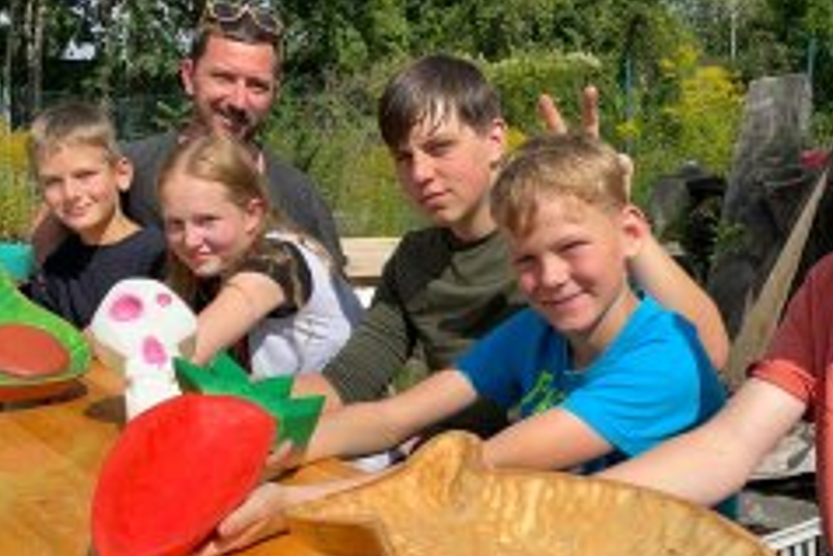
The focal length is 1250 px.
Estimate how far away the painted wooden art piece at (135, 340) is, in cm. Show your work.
Endpoints: (121, 281), (173, 397)
Actual size ≈ 19.0 cm
Apparent size = √((173 − 121)² + (397 − 281)²) = 127 px
Depth = focal length × actual size / apparent size = 1250 × 19.0 / 127 = 187.0 cm
